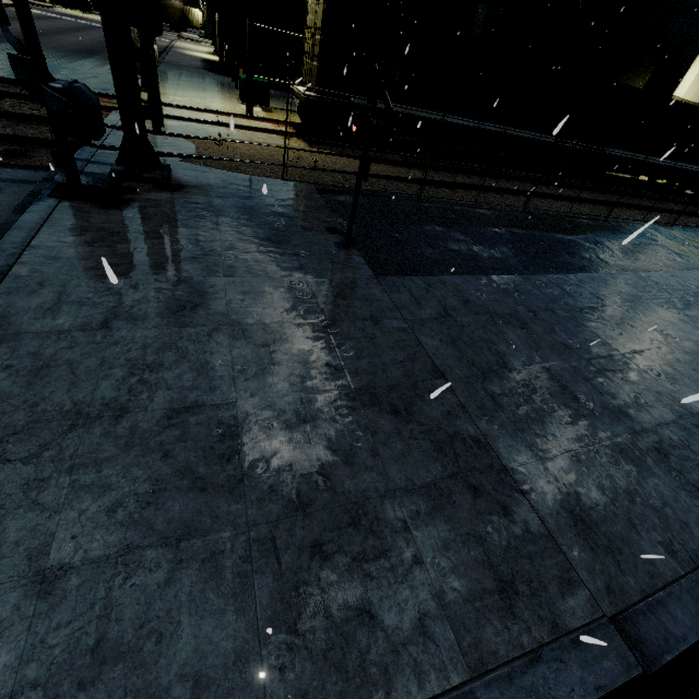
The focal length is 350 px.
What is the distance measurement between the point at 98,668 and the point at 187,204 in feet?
22.9

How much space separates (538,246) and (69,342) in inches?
425

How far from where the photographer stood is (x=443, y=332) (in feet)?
16.9

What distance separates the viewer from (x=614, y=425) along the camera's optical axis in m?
4.31

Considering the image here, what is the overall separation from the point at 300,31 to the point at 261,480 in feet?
106

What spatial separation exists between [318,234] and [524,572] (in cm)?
621

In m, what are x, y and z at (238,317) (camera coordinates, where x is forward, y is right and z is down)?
(4.53, -1.44, -0.42)

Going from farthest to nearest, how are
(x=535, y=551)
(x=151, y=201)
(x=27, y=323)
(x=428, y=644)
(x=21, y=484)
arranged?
(x=151, y=201) > (x=27, y=323) > (x=535, y=551) > (x=21, y=484) > (x=428, y=644)

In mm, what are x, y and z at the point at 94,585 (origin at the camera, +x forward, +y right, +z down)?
(2221, -1620, 1502)

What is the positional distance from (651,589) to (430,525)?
186 centimetres

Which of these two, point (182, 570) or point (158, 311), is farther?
point (158, 311)

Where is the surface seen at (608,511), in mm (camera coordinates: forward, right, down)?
(3355, 2490, 1557)

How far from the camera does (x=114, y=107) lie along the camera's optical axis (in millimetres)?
11195

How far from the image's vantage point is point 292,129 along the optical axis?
14.8 meters

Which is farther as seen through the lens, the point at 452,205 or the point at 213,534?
the point at 452,205

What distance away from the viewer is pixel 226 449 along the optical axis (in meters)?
3.10

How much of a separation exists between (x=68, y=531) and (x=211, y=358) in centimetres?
192

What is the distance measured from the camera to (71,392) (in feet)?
10.6

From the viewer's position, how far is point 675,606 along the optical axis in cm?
278

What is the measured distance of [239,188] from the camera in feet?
26.6

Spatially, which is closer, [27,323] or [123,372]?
[123,372]

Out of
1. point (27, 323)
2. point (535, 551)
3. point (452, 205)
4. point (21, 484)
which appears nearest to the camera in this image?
point (21, 484)

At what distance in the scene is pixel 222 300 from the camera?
15.5ft
